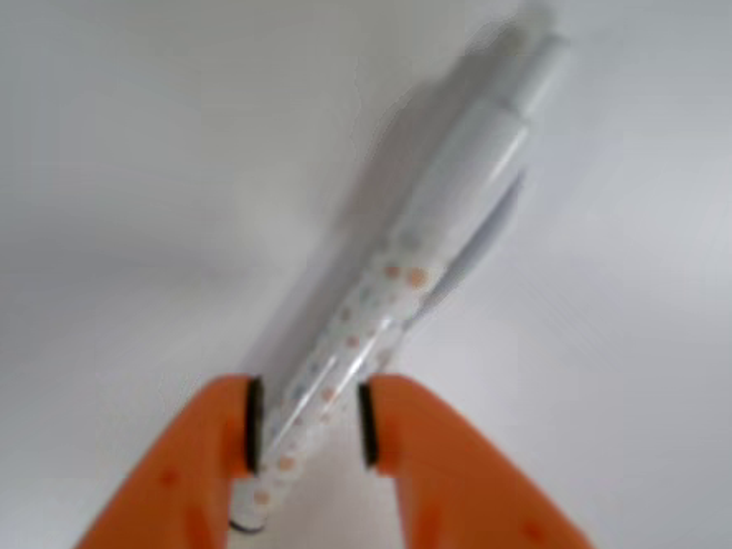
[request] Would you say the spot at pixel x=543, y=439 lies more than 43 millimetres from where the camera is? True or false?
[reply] true
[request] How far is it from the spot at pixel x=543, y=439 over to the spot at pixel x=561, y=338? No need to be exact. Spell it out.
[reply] twenty millimetres
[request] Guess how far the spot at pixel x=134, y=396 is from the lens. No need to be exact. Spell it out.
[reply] ninety-four millimetres
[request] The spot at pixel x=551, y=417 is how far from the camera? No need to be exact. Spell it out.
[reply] one hundred one millimetres
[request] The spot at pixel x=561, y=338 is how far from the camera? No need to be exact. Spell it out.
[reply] ninety-four millimetres
